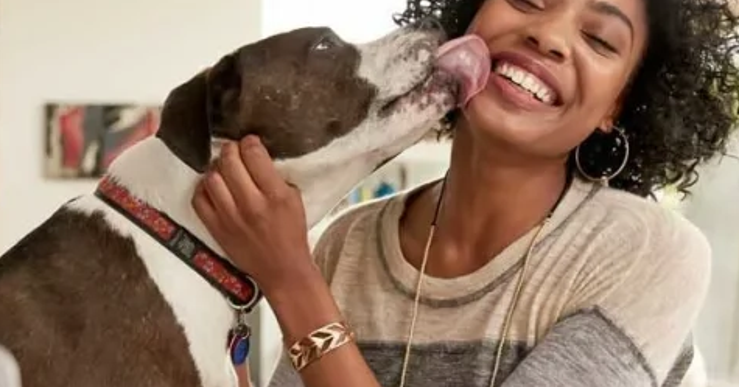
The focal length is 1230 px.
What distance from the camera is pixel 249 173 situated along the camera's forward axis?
121 centimetres

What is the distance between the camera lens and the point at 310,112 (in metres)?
1.34

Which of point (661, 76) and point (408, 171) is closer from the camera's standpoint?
point (661, 76)

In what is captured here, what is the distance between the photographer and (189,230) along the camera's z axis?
121 cm

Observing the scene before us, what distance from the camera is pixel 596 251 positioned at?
1.48 m

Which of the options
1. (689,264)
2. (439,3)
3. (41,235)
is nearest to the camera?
(41,235)

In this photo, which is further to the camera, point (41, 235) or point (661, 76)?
point (661, 76)

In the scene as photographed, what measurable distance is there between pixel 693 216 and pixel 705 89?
4987 millimetres

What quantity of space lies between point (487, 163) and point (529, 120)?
0.11 metres

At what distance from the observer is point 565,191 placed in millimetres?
1599

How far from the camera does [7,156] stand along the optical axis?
5735 millimetres

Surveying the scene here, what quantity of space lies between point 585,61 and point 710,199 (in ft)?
16.8

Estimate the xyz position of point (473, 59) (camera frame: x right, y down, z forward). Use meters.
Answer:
(0.12, -0.16, 1.46)

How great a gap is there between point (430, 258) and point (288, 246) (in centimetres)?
43

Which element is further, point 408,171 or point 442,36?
point 408,171

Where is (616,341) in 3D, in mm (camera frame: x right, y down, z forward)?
(267, 161, 1358)

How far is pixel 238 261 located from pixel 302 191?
168mm

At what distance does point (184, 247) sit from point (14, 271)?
0.54 feet

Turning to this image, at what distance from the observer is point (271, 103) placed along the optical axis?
1311 mm

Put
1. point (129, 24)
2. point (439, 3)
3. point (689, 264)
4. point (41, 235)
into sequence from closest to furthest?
1. point (41, 235)
2. point (689, 264)
3. point (439, 3)
4. point (129, 24)

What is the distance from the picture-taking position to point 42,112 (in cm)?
576

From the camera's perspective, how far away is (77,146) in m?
5.79

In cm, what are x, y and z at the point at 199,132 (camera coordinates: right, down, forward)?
(-17, -6, 125)
